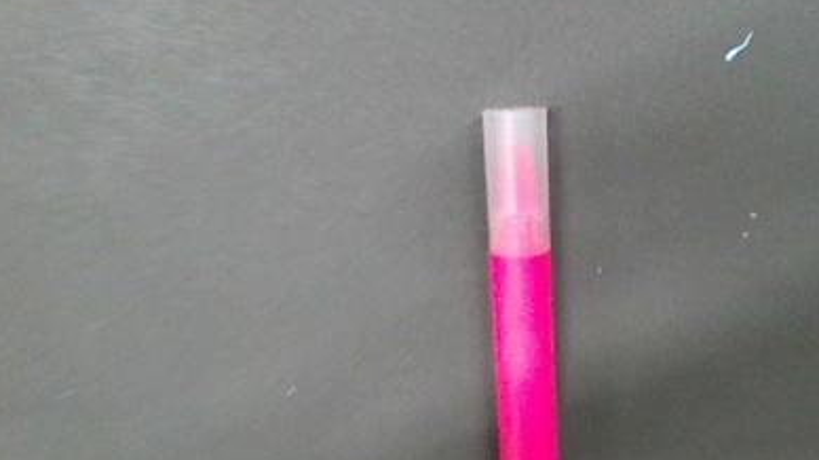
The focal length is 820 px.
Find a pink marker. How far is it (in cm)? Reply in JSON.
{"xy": [513, 133], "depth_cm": 20.4}
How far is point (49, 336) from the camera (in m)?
0.220
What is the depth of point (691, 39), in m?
0.205
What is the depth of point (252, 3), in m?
0.198
